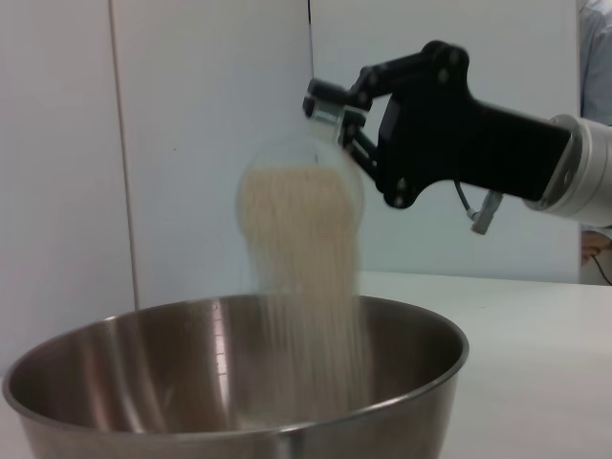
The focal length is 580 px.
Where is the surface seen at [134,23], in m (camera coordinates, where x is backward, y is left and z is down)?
(-0.669, 0.188, -0.238)

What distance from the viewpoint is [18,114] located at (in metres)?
0.558

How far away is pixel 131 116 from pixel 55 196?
0.134 m

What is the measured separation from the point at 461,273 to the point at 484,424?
47.8 centimetres

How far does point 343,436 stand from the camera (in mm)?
196

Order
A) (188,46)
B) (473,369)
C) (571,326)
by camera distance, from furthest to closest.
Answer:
1. (188,46)
2. (571,326)
3. (473,369)

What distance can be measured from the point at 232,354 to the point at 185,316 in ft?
0.125

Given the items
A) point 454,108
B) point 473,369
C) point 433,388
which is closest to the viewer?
point 433,388

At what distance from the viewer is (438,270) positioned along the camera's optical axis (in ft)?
2.881

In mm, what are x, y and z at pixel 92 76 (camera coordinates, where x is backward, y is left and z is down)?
(-623, 220, -166)

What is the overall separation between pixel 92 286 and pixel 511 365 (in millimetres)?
423

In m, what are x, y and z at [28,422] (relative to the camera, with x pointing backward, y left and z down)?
(-0.201, 0.093, 0.065)

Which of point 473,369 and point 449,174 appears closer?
point 449,174

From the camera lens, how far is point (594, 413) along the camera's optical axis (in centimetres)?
40.3

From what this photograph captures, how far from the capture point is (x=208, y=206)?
766mm

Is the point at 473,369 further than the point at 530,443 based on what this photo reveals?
Yes

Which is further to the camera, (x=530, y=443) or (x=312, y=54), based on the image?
(x=312, y=54)

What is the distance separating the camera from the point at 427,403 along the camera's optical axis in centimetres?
21.8

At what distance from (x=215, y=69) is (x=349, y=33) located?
0.858 feet

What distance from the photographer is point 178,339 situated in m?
0.356

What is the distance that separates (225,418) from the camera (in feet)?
1.156

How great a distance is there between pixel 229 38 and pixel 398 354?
0.595 m

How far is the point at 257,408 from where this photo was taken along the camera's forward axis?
35.5 cm
